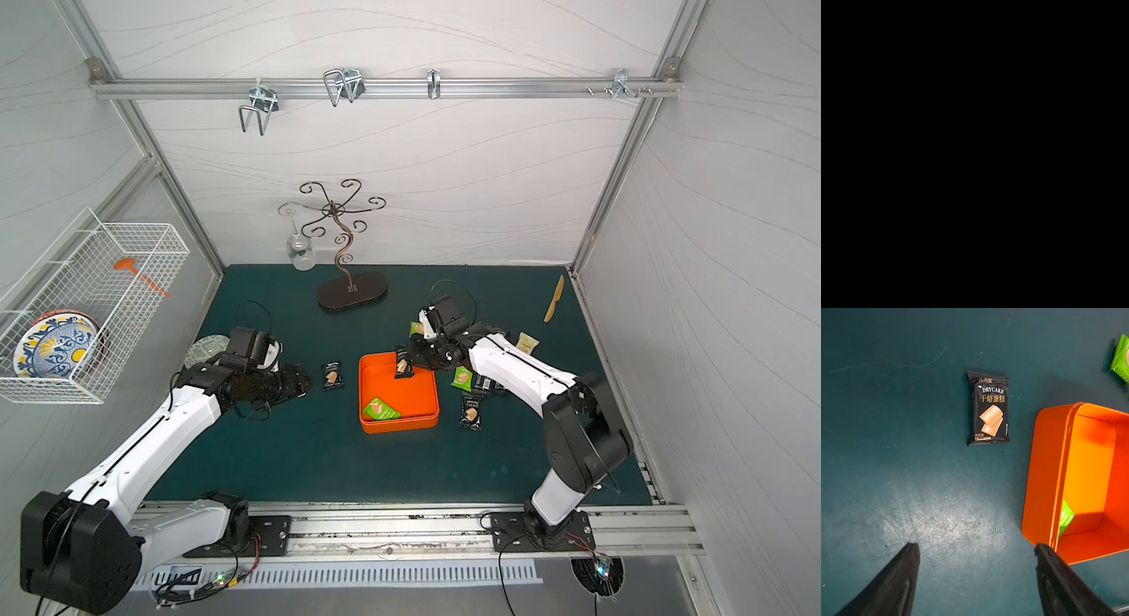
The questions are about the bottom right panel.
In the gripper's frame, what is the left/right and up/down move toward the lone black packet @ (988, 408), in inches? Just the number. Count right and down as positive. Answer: 0, -2
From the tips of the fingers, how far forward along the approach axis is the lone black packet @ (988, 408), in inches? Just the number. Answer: 5
